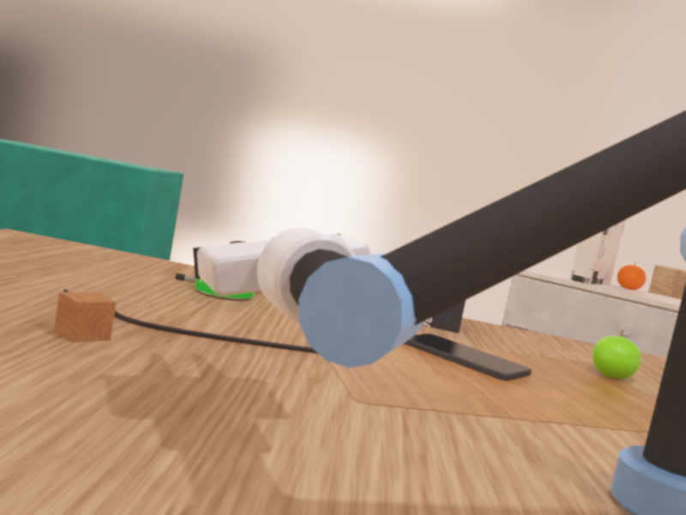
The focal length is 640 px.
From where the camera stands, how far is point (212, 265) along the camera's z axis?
42.1 centimetres

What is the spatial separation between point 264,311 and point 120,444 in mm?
461

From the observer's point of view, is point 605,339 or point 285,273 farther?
point 605,339

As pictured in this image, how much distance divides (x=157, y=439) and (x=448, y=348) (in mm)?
462

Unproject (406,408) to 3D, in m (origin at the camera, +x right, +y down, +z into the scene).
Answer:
(0.057, 0.134, 0.569)

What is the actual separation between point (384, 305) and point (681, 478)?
26.9 cm

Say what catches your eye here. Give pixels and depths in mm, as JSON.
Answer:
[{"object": "phone", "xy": [469, 357], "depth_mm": 771}, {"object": "cube", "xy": [84, 317], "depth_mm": 579}]

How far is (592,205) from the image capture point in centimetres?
33.5

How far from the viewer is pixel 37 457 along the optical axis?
363 millimetres

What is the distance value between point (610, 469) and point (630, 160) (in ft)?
0.946

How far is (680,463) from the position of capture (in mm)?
427

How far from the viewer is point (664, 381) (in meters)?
0.441

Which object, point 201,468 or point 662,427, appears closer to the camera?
point 201,468

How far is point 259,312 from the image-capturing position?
839 millimetres

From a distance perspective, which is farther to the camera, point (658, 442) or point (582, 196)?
point (658, 442)

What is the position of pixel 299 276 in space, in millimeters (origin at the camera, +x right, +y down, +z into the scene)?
(-26, 11, 376)

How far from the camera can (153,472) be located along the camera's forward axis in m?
0.371

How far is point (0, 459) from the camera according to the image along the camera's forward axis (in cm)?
35.3
